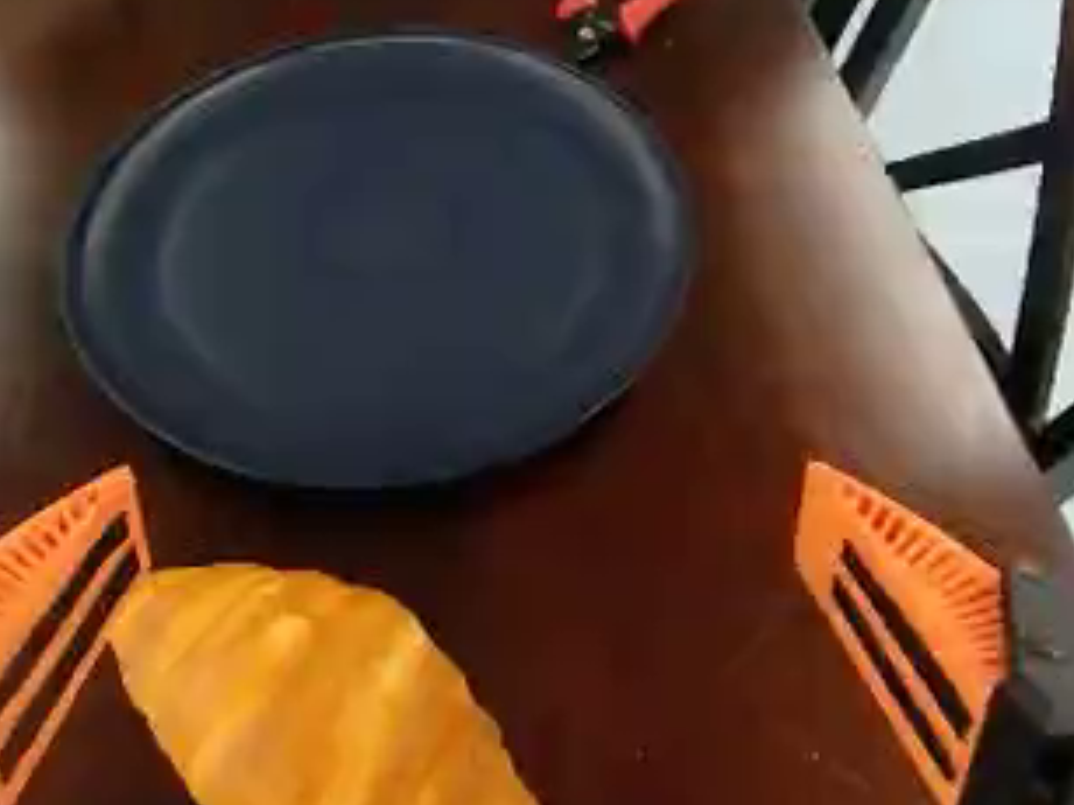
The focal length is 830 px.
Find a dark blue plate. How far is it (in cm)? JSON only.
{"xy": [372, 267], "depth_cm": 35.6}
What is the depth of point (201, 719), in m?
0.211
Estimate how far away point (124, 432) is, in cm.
30.8
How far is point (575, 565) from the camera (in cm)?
27.6
